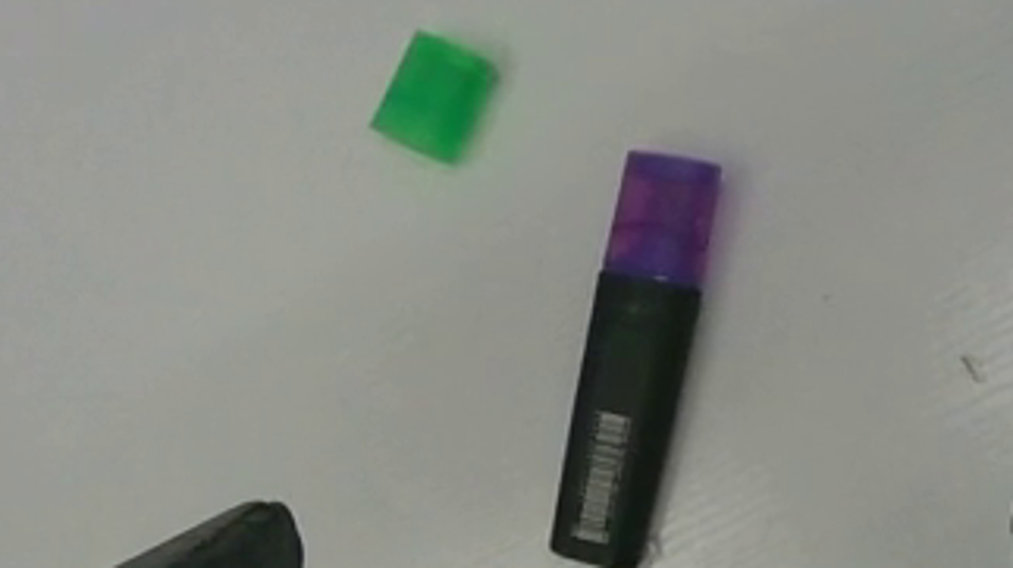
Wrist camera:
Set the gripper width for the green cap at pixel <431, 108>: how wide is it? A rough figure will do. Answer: 3 centimeters
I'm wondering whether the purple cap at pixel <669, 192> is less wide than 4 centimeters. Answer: Yes
